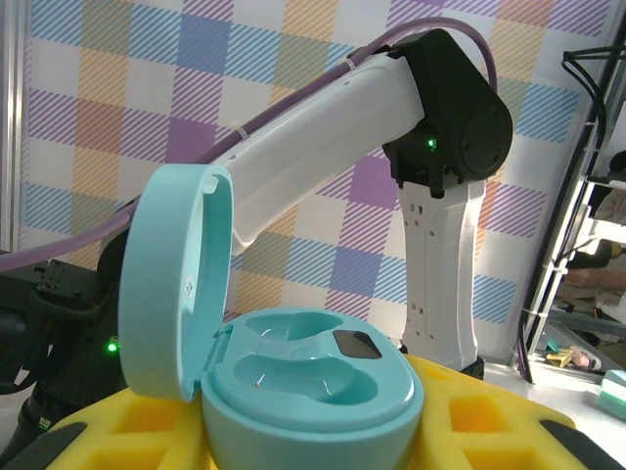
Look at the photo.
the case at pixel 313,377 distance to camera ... 7 cm
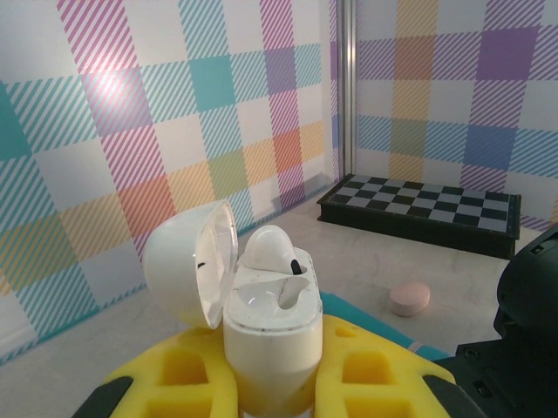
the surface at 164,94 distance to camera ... 56 cm
